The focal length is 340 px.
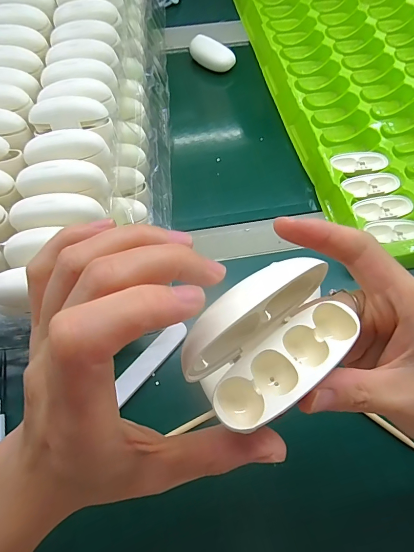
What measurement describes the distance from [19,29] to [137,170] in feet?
0.62

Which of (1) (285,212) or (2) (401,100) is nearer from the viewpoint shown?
(1) (285,212)

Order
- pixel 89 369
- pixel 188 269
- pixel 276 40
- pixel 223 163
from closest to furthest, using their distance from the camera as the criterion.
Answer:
1. pixel 89 369
2. pixel 188 269
3. pixel 223 163
4. pixel 276 40

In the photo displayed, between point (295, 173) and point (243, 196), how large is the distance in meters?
0.07

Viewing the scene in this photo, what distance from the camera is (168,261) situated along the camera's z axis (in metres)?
0.11

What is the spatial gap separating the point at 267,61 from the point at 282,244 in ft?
0.92

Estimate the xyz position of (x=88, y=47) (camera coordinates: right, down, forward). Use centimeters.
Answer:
(-11.2, -21.5, 31.8)

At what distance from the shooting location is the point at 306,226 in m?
0.15

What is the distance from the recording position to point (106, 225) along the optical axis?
0.13 metres

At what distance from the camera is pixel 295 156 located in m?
0.41

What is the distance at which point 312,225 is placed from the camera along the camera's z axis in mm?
147

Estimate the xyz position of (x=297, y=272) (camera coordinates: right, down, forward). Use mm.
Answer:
(33, -1, 122)

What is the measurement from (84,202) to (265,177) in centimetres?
23.1

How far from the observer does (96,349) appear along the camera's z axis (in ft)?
0.28

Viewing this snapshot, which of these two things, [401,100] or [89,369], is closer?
[89,369]

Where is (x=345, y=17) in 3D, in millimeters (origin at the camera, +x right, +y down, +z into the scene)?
(206, -383, 501)

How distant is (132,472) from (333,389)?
81 millimetres

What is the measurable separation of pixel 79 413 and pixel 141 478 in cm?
4.8

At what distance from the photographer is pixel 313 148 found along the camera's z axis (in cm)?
38.8

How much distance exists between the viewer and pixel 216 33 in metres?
0.50

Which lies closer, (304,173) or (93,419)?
(93,419)

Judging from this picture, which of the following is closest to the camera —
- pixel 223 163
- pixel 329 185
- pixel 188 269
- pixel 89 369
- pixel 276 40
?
pixel 89 369

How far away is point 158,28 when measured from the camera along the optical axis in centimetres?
44.8
